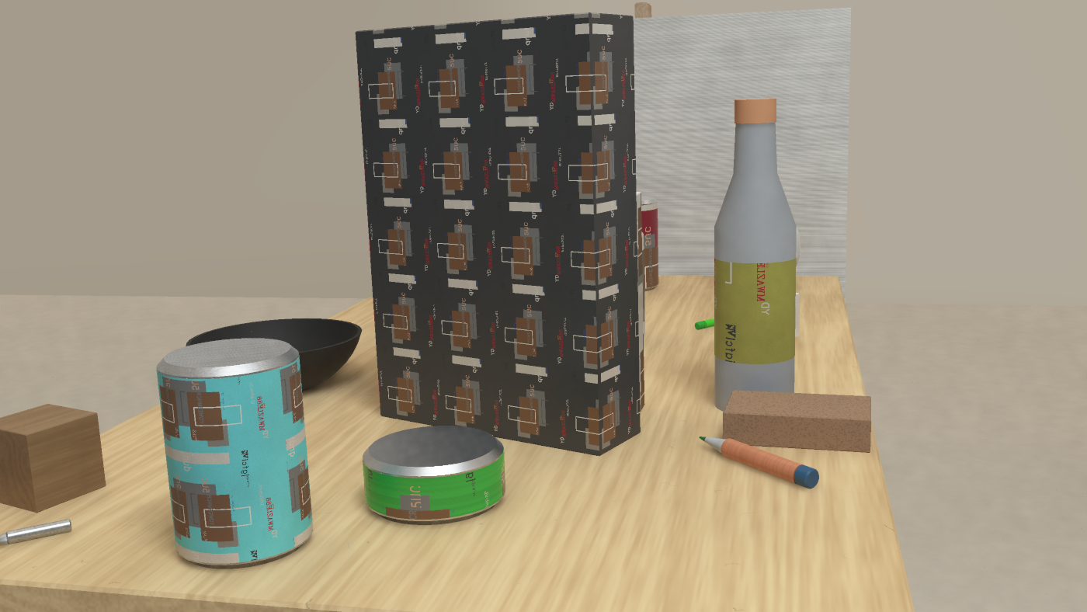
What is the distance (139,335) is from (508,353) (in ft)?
15.816

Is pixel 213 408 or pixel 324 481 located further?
pixel 324 481

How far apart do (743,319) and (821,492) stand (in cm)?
17.4

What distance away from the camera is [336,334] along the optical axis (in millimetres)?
975

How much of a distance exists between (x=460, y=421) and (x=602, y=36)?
0.292 meters

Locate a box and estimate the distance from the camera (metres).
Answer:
[799,420], 0.721 metres

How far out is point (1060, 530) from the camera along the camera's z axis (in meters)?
2.602

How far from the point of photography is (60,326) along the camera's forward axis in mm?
5440

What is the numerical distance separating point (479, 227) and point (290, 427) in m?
0.227

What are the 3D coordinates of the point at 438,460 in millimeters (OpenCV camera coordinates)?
(-61, 89, 621)

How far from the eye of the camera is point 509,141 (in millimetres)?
717

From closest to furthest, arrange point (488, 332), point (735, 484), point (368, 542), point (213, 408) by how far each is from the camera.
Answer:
point (213, 408) < point (368, 542) < point (735, 484) < point (488, 332)

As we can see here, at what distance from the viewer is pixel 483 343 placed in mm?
762

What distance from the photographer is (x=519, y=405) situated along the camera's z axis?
2.472 feet

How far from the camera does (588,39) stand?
2.200 feet

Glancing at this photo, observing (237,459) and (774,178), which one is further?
(774,178)

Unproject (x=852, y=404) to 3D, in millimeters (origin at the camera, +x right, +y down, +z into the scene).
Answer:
(213, 68, 743)

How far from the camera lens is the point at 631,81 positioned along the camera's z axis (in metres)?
0.718

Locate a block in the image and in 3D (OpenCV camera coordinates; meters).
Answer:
(49, 457), at (-0.304, 0.093, 0.662)
